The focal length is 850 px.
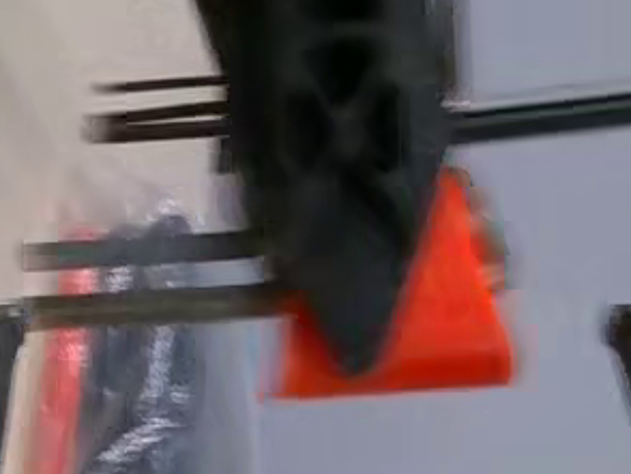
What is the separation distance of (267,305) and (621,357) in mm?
43

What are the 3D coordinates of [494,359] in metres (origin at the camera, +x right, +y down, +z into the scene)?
(0.023, 0.016, 0.114)

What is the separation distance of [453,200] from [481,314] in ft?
0.049

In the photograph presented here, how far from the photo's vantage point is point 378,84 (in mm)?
102

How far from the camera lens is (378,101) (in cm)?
10.3

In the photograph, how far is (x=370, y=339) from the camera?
10.9 centimetres

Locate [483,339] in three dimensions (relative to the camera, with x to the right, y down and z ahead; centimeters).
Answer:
(2.1, 1.3, 11.4)

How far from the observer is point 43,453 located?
0.339m

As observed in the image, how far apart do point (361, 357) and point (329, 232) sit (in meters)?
0.017

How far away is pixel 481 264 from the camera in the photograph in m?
0.116

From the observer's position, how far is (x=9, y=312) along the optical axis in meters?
0.095

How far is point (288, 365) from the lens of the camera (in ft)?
0.373

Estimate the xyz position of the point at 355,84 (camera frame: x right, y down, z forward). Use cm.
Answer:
(0.4, -1.8, 10.3)

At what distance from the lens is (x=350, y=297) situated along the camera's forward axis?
10.7cm

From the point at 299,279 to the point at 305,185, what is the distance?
0.038ft

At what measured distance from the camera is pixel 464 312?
0.114 metres
